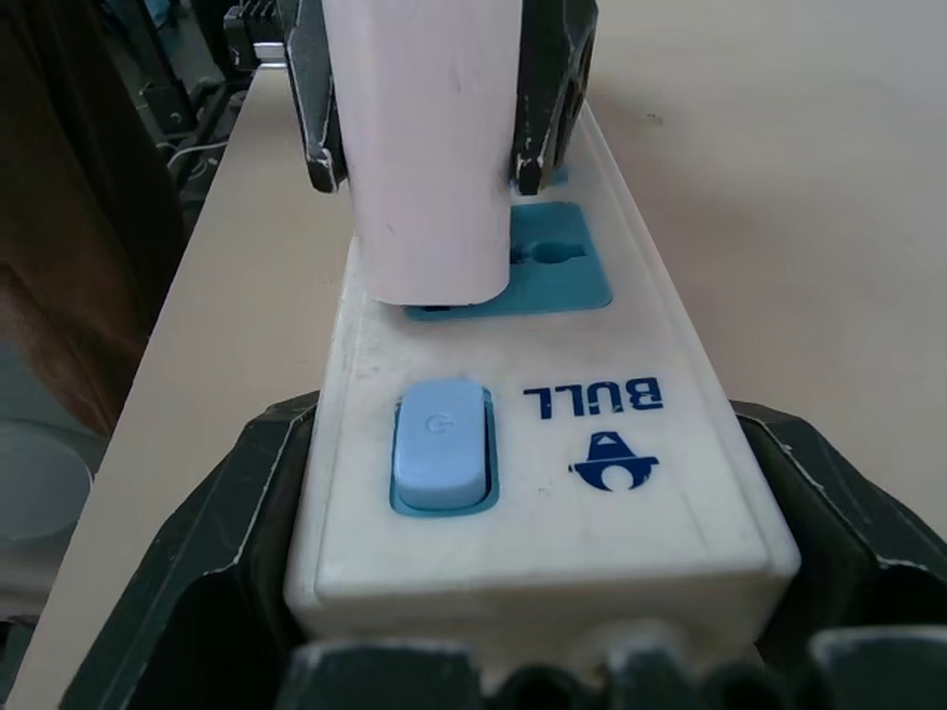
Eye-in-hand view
> How much jaw opening does the switch require (cm)?
Approx. 1.1cm
> From where this photo was taken, how far away is the switch (cm)?
Approx. 7.0cm
